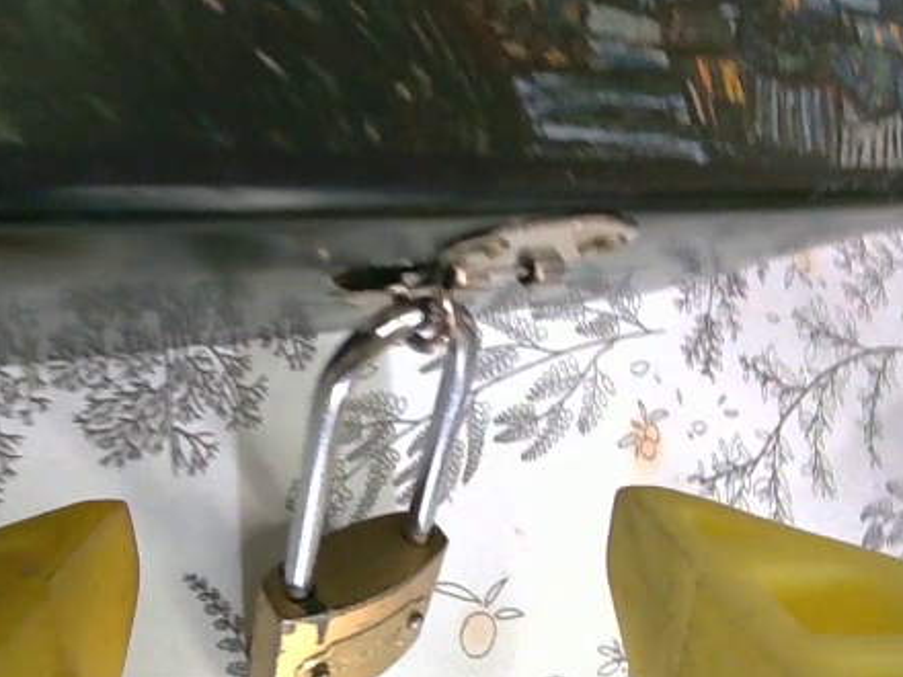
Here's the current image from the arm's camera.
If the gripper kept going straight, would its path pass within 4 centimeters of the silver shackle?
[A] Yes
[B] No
A
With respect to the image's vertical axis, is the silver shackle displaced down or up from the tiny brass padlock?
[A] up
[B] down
A
